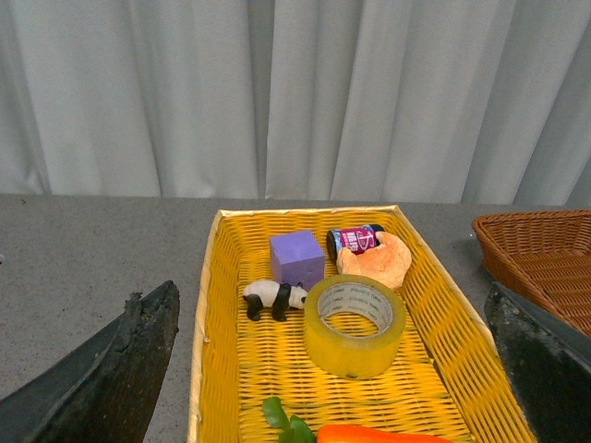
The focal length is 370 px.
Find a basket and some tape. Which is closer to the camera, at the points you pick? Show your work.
Basket: pixel (536, 253), depth ≈ 57.9 cm
Tape: pixel (345, 355), depth ≈ 36.3 cm
Depths: 36.3 < 57.9
Closer to the camera: tape
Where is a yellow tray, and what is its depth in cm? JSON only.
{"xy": [444, 388], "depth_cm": 37.6}
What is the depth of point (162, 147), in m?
0.65
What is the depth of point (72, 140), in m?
0.62
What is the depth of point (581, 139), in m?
0.67
